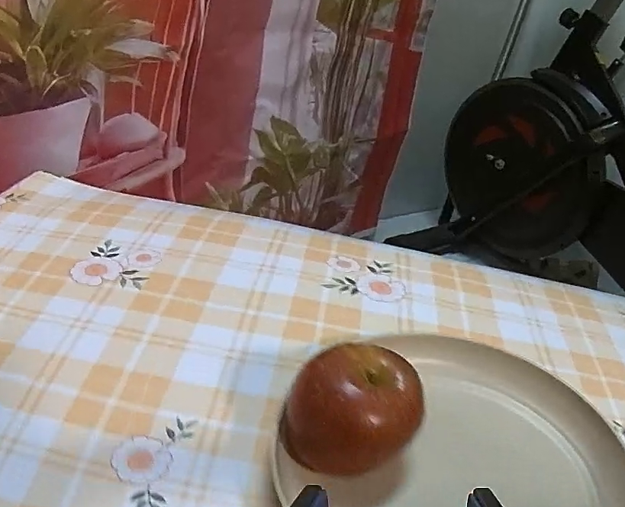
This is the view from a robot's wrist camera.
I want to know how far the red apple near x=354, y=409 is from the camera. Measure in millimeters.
approximately 239 millimetres
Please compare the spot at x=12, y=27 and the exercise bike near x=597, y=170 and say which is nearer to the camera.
the spot at x=12, y=27
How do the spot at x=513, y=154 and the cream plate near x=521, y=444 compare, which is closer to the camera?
the cream plate near x=521, y=444
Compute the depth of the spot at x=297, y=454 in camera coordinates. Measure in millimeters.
approximately 253 millimetres
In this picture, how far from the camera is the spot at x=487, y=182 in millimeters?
approximately 1447 millimetres
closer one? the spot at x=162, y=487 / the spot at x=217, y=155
the spot at x=162, y=487
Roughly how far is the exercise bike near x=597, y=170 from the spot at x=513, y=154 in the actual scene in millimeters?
approximately 226 millimetres
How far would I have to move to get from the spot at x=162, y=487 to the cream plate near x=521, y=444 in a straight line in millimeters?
approximately 197 millimetres
